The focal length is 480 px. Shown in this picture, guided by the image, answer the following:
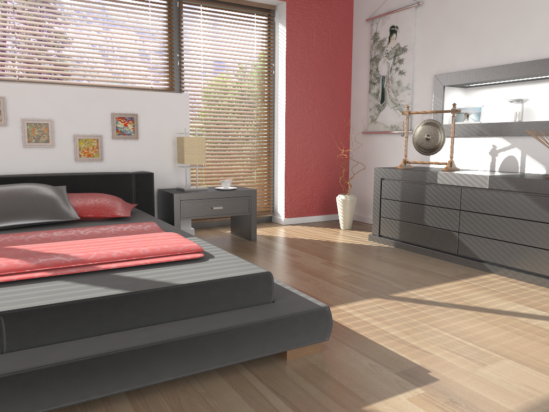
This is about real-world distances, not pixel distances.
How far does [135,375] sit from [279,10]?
3.92 m

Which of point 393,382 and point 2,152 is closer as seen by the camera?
point 393,382

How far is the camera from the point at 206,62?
14.1 ft

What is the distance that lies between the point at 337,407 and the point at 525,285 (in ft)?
5.89

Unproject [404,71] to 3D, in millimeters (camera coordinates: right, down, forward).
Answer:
(1163, -1206, 4252)

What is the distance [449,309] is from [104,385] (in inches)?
64.7

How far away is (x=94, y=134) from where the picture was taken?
11.9 ft

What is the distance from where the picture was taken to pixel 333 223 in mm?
4758

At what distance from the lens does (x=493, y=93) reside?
380 cm

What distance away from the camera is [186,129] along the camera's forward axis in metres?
3.75

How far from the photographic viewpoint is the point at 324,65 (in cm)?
472

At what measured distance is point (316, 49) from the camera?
15.2ft

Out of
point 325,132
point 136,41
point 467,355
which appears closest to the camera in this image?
point 467,355

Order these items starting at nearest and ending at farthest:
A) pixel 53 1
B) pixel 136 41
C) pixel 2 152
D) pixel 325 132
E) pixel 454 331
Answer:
pixel 454 331, pixel 2 152, pixel 53 1, pixel 136 41, pixel 325 132

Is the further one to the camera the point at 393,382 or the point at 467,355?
the point at 467,355

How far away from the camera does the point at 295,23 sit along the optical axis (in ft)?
14.8

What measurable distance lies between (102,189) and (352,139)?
8.52 ft

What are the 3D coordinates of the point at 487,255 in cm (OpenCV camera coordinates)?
(135, 32, 303)

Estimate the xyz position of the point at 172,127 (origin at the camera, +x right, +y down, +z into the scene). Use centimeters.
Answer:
(-84, -64, 392)

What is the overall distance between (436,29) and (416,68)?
352 millimetres

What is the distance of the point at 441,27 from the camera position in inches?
153

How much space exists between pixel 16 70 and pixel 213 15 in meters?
1.71

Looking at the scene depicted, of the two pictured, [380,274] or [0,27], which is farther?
[0,27]
